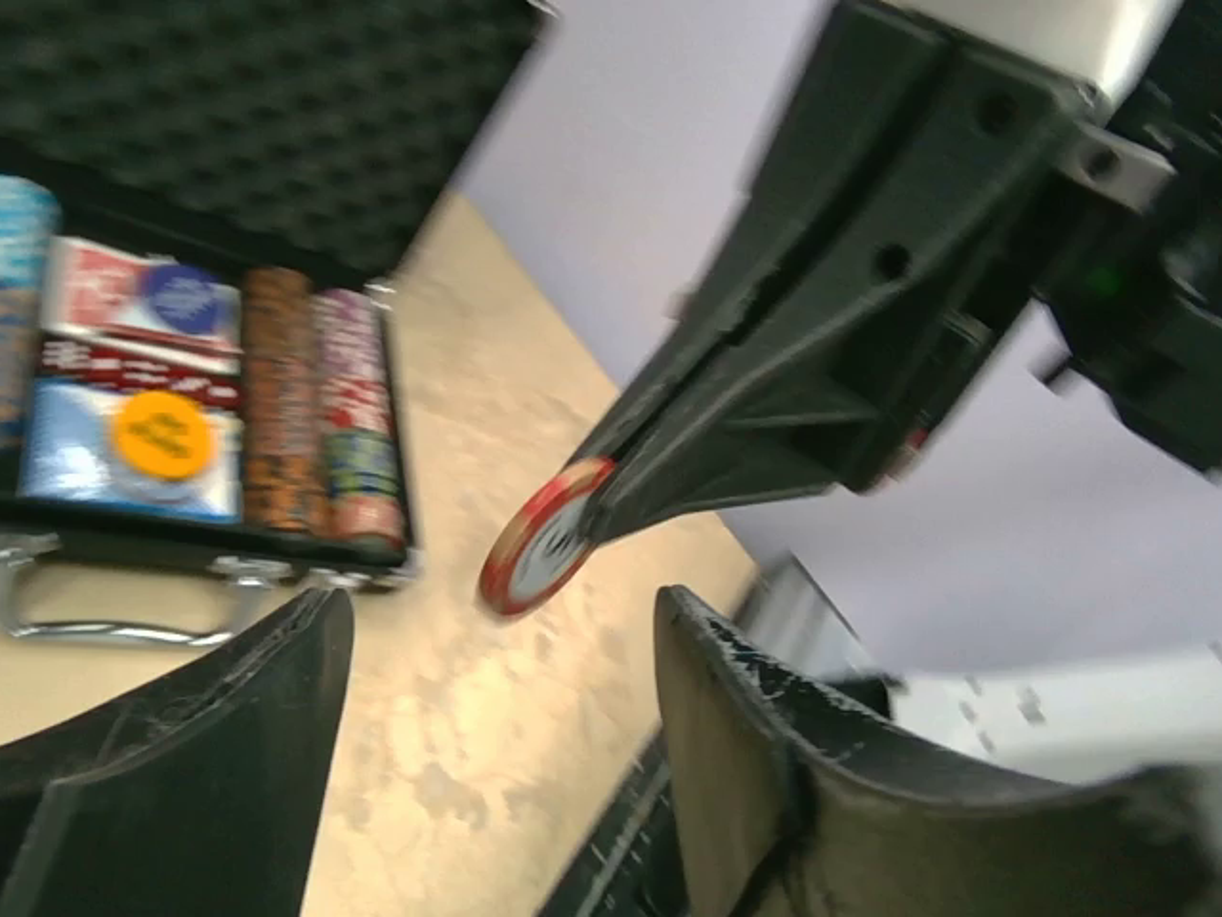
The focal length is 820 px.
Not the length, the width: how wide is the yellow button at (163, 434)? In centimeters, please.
~4.5 cm.
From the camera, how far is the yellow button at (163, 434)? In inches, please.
~15.5 in.
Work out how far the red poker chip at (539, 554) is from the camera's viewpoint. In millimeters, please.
~164 mm.
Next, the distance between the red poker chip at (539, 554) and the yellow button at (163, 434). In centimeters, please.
~29.6 cm.
